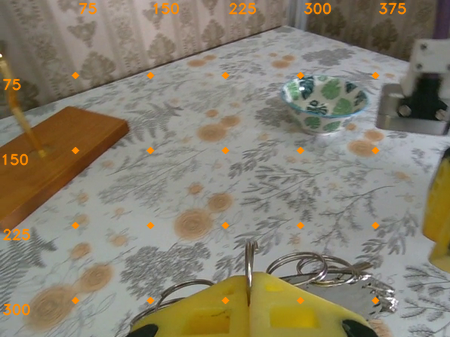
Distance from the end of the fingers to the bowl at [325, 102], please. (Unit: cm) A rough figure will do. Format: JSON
{"estimate_cm": 43}

